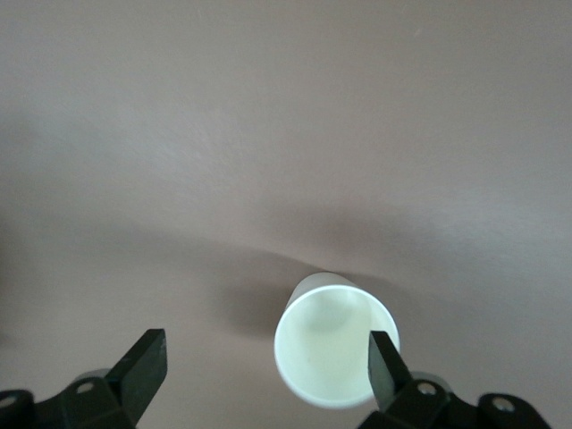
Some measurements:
Relative to the hand, does the cup fall on the left or right? Answer: right
What distance along the pointing axis separates the jaws from the cup? Answer: about 124 mm
